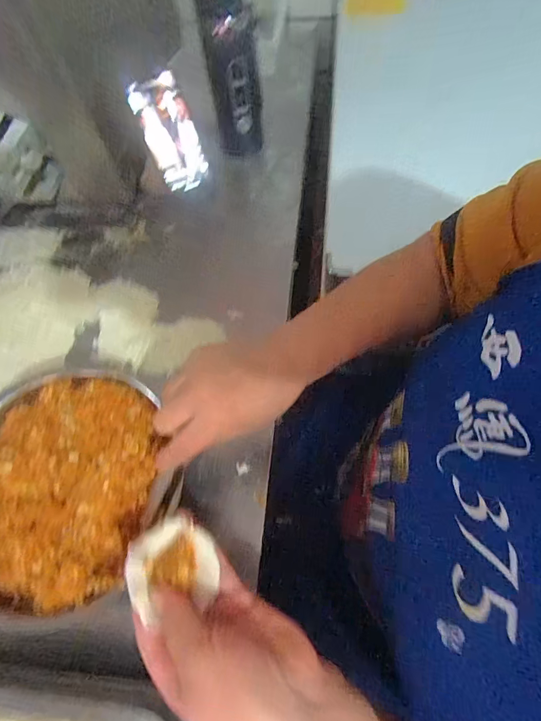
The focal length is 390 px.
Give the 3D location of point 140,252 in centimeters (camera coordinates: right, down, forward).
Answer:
(-20.4, -16.8, 62.0)

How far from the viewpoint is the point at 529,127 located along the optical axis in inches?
38.67

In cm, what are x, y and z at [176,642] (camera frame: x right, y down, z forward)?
(-5.8, 17.6, 23.5)

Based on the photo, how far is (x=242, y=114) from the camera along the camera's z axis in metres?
0.624

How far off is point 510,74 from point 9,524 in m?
1.179

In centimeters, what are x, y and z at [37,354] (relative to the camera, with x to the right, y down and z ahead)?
(-32.3, -0.7, 54.1)

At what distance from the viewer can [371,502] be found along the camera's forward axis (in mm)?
323

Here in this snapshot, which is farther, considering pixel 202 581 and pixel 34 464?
pixel 34 464

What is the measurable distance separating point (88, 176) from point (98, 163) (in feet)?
0.097

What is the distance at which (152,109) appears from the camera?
554mm

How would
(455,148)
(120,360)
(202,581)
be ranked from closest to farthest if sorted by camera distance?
(202,581) < (120,360) < (455,148)

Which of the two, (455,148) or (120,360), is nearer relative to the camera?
(120,360)

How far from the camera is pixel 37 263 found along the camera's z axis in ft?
1.980

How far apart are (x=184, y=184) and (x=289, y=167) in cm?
18.2

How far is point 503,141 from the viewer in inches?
40.06

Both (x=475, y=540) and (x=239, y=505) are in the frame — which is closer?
(x=475, y=540)

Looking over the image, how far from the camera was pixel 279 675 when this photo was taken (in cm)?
21.5

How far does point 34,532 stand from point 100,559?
0.215 ft

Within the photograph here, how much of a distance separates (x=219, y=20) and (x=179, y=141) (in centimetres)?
15.1

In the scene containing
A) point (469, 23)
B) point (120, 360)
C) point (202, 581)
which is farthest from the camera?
point (469, 23)

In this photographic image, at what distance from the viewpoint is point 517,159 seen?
1058mm

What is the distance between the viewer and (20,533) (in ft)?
1.107

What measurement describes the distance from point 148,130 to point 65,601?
0.579 metres
